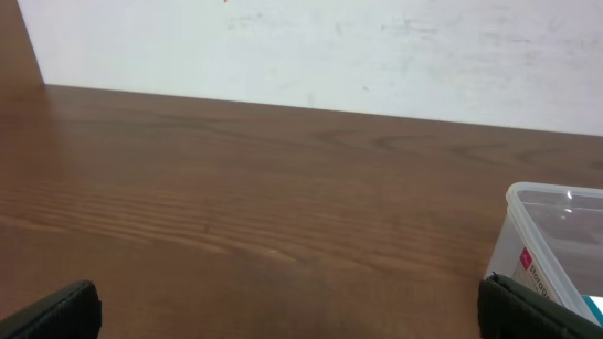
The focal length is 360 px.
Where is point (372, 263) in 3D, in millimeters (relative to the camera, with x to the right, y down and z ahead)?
(65, 86, 329)

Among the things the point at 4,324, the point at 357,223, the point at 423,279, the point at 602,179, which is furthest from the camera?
the point at 602,179

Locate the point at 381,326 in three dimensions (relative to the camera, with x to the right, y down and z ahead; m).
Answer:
(0.062, 0.121, 0.276)

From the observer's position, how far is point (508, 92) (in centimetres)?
57.1

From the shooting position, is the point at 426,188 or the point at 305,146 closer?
the point at 426,188

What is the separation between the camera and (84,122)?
53.5 centimetres

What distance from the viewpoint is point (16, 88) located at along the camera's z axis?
0.593m

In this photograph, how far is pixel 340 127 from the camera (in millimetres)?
567

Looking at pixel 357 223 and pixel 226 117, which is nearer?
pixel 357 223

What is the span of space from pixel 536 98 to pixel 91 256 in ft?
2.128

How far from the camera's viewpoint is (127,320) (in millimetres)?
266

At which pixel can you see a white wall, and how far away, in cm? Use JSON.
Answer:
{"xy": [330, 35], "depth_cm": 55.4}

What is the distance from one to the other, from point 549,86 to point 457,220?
1.097ft

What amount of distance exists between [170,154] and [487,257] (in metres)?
0.389

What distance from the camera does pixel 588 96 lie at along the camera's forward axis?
0.562 metres

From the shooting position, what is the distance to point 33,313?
0.071 metres

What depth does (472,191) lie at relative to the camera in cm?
43.7

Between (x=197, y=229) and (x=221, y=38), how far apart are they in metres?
0.349
